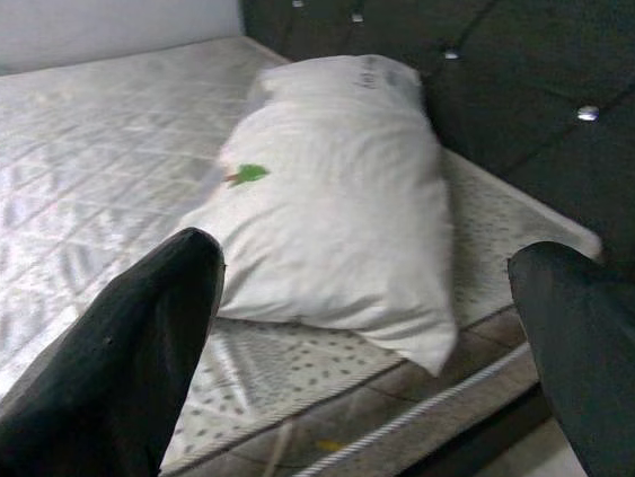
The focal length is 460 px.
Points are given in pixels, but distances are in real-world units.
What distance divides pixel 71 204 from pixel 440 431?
650mm

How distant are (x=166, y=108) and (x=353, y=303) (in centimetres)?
77.4

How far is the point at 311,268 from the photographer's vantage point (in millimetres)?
476

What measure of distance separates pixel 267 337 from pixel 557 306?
17.87 inches

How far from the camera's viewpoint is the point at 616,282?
7.6 cm

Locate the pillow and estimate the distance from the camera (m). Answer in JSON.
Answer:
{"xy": [328, 179], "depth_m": 0.517}

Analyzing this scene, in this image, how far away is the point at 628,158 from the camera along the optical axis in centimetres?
55.2

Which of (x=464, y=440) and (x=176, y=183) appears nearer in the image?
(x=464, y=440)

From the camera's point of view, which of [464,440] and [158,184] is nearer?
[464,440]

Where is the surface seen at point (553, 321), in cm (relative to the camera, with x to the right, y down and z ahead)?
(4.5, 1.6, 8.6)

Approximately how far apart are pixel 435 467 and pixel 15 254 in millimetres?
656

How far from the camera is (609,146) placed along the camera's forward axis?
56.8 cm

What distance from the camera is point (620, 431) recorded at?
0.068m

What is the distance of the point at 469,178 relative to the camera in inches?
29.56

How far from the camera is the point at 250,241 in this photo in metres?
0.489

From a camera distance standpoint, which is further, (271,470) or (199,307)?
(271,470)

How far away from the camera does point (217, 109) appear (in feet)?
3.359

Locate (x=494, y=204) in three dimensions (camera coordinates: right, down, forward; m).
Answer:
(0.271, -0.052, 0.694)
